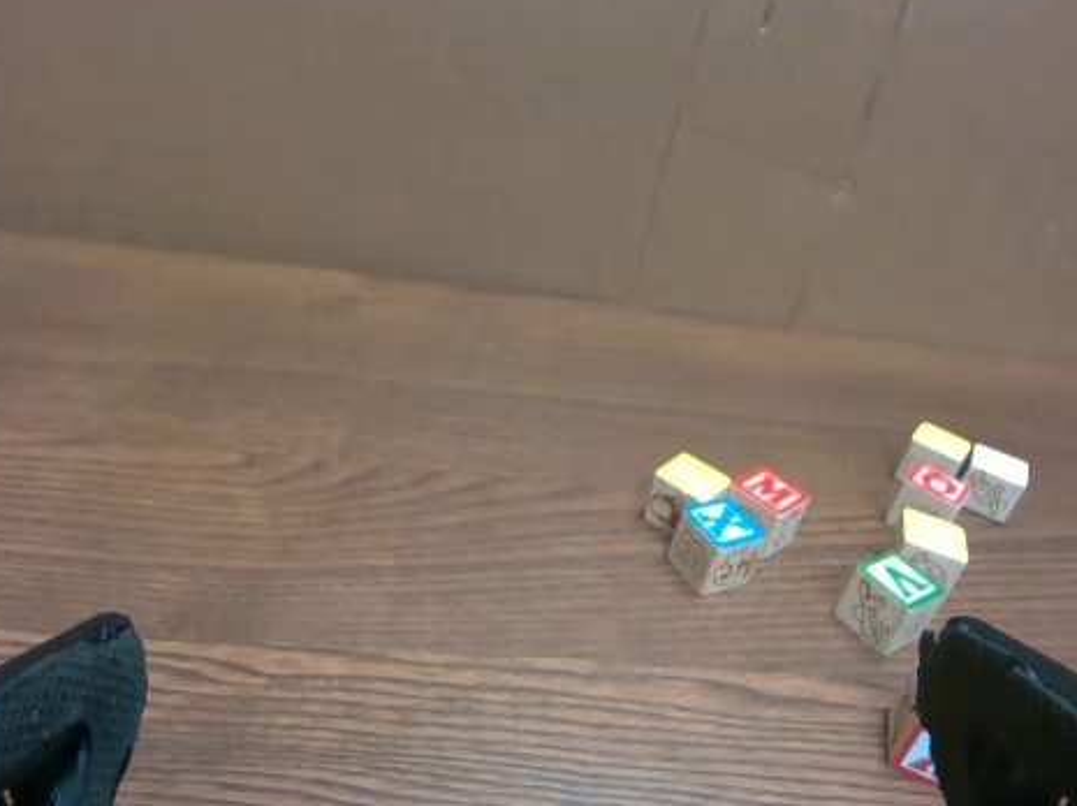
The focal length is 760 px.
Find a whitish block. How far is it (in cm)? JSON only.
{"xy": [999, 471], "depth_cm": 43.8}
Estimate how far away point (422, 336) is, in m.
0.532
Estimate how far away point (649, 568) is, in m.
0.363
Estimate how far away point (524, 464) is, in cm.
41.9
